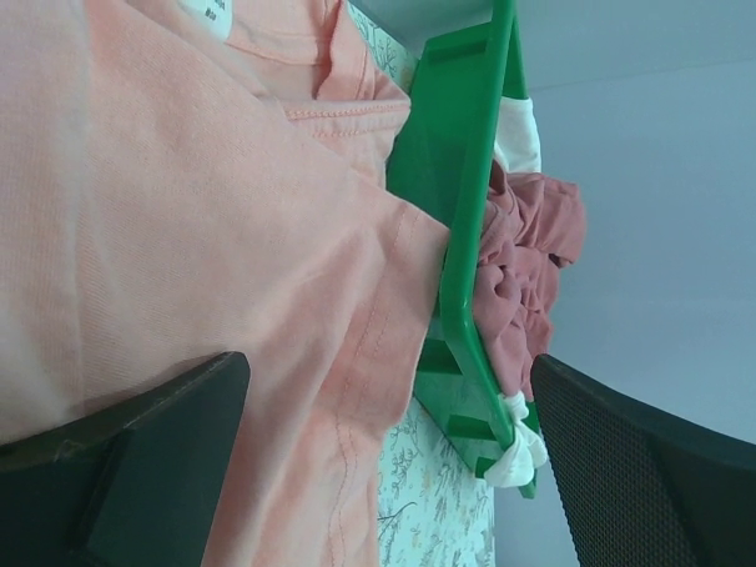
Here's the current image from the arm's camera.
Question: Because of the pink cloth at (530, 265), which side of the frame is the risky lane, right or left?
Answer: right

Question: If you push the pink cloth at (530, 265) toward the centre of the photo, on which side of it are you, left or right?
Answer: right

